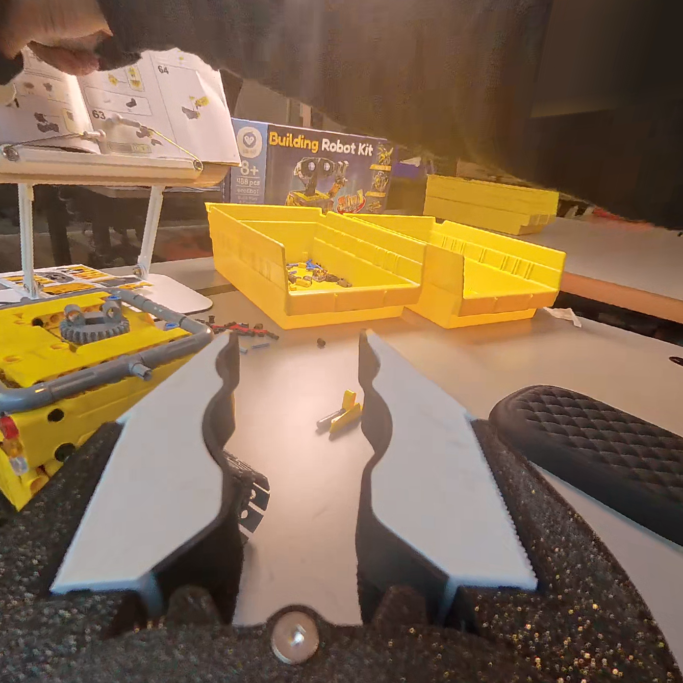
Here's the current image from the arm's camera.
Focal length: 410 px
further back: pixel (679, 331) or pixel (176, 591): pixel (679, 331)
further back: pixel (579, 566) or pixel (174, 389): pixel (174, 389)
further back: pixel (267, 427) or pixel (631, 589): pixel (267, 427)
pixel (482, 346) distance to camera (inches): 21
dist pixel (679, 331) to pixel (579, 566) (inches): 32
